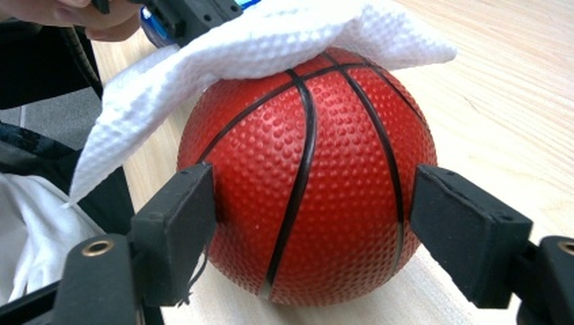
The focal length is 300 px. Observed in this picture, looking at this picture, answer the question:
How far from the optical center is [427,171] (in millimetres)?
86

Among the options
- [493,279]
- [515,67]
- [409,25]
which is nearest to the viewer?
[493,279]

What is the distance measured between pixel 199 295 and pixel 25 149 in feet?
1.129

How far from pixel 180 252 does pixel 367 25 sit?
10.4 centimetres

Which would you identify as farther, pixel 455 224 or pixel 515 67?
pixel 515 67

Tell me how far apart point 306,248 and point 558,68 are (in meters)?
0.354

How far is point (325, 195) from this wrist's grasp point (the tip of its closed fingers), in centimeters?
2.5

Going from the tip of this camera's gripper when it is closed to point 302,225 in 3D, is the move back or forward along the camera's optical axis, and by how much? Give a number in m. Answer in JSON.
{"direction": "back", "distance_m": 0.024}

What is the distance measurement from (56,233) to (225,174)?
0.232 meters

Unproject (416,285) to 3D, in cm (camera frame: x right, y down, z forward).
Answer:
(7.6, 7.2, 17.1)

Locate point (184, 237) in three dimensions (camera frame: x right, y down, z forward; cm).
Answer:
(-2.4, 1.8, 6.9)

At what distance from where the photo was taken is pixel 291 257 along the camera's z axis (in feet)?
0.303

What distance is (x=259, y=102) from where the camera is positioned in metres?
0.093

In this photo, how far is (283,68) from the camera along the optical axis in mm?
97

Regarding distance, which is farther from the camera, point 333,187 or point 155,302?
point 333,187

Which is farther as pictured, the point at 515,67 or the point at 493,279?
the point at 515,67

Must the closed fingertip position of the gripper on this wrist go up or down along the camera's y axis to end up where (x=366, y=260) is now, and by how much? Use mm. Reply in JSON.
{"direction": "down", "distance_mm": 26}

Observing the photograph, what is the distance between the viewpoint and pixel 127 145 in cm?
11.8

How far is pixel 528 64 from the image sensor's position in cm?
30.0

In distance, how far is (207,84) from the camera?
0.363ft

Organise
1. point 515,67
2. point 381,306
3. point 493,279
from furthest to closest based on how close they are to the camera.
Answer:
point 515,67, point 381,306, point 493,279

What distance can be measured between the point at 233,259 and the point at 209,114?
0.051 meters

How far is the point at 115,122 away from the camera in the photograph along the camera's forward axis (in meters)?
0.112

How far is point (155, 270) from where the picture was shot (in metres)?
0.062

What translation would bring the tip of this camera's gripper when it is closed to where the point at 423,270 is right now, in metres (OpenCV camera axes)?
(0.074, 0.059, 0.064)

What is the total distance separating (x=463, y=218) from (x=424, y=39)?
3.74 inches

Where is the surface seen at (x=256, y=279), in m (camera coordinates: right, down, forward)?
(-0.010, 0.040, 0.101)
